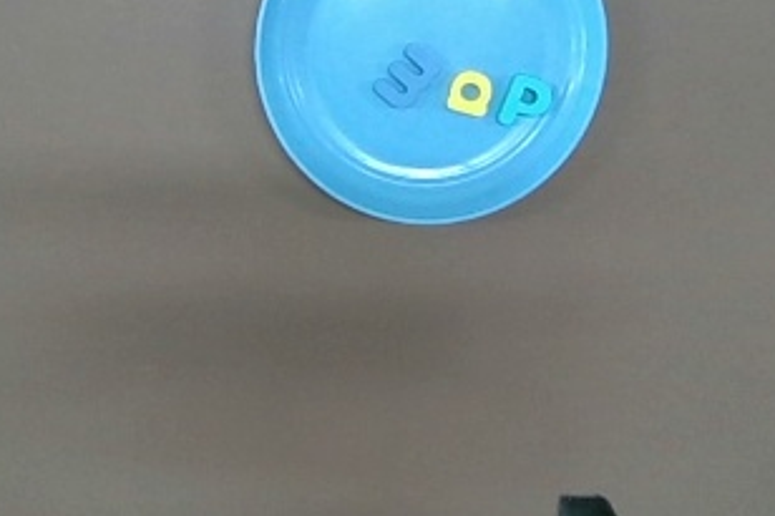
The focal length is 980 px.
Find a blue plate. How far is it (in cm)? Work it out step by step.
Position in the image: (431, 39)
Endpoints: (257, 47), (605, 47)
Size in the image = 605 − 257 = 348 px
Actual size ≈ 19.5 cm
Depth = focal length × actual size ÷ size in the image = 980 × 19.5 ÷ 348 = 54.9 cm
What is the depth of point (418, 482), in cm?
62.0
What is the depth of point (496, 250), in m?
0.593
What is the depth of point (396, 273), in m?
0.594
